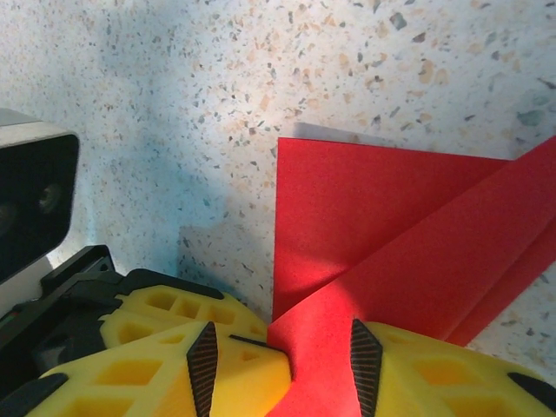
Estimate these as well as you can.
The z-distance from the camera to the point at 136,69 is 165 millimeters.
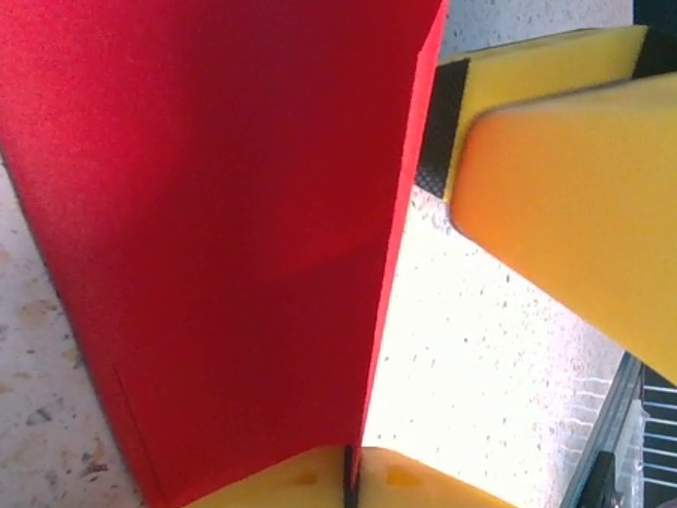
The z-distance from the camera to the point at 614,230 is 65 millimeters.
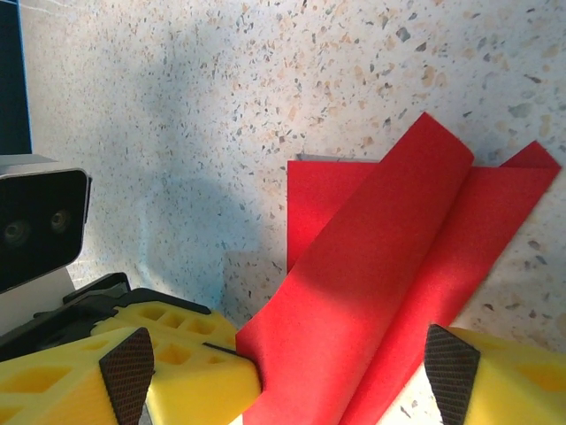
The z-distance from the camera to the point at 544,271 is 83 millimeters.
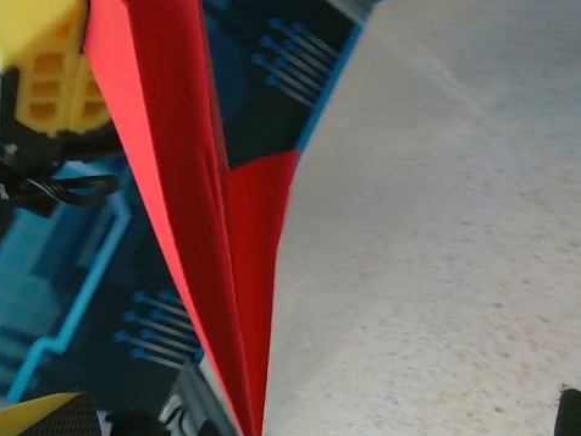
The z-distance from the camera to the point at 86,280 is 801 millimeters.
